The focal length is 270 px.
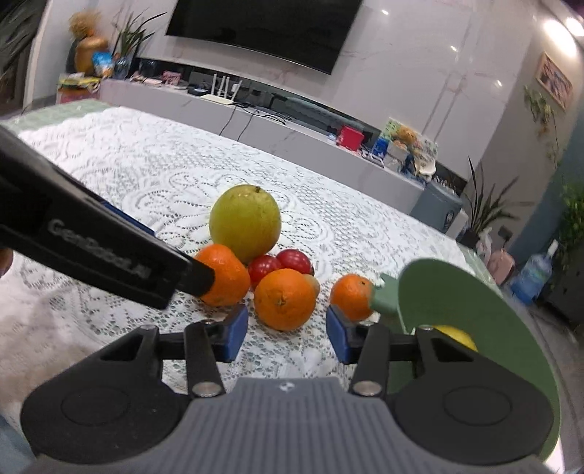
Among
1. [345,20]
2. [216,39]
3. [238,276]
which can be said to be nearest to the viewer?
[238,276]

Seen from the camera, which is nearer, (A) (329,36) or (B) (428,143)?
(A) (329,36)

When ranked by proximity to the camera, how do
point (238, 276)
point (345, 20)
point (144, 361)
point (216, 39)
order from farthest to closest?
point (216, 39)
point (345, 20)
point (238, 276)
point (144, 361)

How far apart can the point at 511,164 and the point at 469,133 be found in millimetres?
448

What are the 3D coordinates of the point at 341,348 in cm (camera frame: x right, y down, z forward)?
(2.2, 4.2, 10.5)

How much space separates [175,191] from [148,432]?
1.014 feet

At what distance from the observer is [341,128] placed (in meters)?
1.671

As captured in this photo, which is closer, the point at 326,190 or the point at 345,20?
the point at 326,190

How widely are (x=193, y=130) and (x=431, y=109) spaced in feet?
5.259

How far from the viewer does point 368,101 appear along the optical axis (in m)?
1.521

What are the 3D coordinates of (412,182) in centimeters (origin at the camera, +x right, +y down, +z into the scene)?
(75.5, -38.1, 150.6)

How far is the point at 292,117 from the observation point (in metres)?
1.693

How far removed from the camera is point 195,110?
4.840 ft

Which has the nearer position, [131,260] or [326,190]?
[131,260]

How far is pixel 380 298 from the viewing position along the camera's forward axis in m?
0.142

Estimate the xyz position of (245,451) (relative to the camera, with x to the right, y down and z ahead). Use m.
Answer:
(-0.007, 0.034, 0.035)

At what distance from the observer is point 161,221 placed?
254 mm

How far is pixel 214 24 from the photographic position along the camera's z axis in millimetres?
1304

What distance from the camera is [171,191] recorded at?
0.999ft

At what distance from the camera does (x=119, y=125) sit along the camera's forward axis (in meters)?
0.437

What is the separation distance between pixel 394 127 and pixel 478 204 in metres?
0.788

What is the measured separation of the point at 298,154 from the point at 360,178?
389 millimetres

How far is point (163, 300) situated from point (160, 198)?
0.246 meters
